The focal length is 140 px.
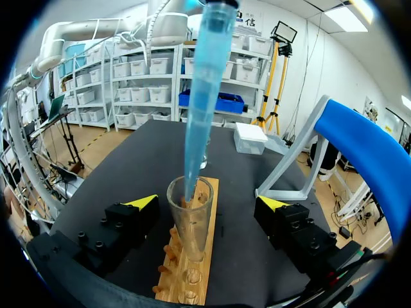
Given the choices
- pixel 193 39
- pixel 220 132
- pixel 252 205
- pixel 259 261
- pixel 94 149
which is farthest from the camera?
pixel 94 149

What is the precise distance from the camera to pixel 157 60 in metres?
1.418

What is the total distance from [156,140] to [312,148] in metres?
1.493

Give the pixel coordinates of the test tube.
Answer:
(190, 225)

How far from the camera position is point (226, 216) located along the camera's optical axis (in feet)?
0.853

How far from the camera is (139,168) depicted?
0.352 metres

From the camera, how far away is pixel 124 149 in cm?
41.7

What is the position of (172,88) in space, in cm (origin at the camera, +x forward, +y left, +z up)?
(162.9, 47.5, 81.2)

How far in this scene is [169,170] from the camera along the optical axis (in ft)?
1.191

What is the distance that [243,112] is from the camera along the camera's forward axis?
1.747m

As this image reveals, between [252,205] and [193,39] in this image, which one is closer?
[252,205]

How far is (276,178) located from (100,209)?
409 millimetres

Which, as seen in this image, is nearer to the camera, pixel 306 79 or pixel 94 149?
pixel 94 149

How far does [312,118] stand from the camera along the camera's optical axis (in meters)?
0.189

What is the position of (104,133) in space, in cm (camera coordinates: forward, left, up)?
(198.4, 194.8, 30.5)

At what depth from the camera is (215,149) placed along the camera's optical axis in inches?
18.88

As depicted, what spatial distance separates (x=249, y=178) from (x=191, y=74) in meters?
1.628

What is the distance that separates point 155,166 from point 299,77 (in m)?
2.551
